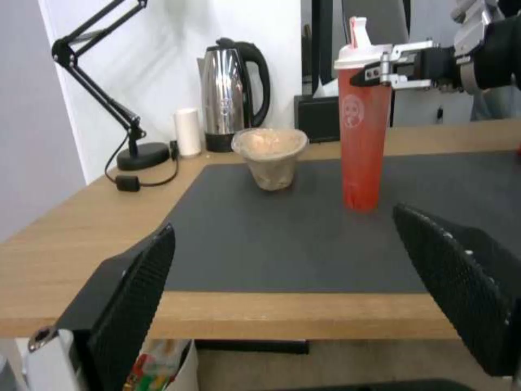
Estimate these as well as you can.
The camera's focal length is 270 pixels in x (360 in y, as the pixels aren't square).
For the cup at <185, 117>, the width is 6.3 cm.
